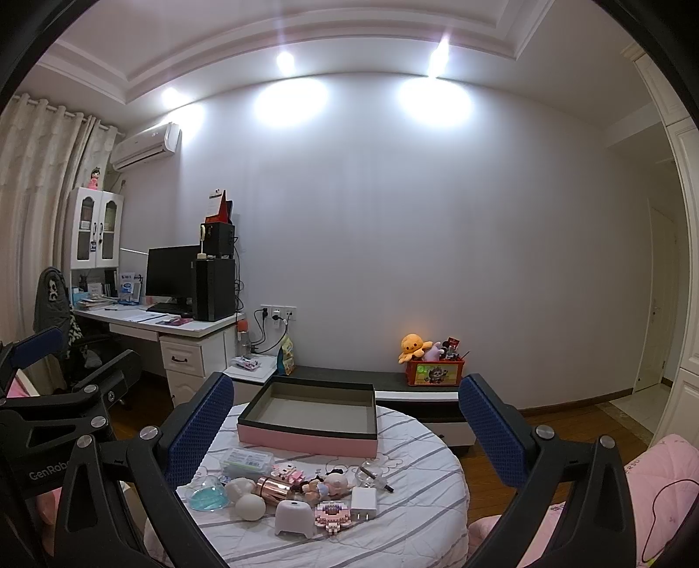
Looking through the camera, the point at <357, 291> is about 1.62m away.
The z-distance from the camera to the point at <374, 421> is 0.51m.
By my estimate, the point at <524, 442> is 0.06m from the camera.
By my estimate, the point at <244, 248> is 1.67m from the camera.
The range from the camera to the point at <326, 294> is 1.64m.
The distance from the camera to the point at <224, 345> exceeds that to the point at <243, 452> by 1.06m.
Measured point to point, the point at <243, 452> and the point at <524, 442> are 0.46m apart.
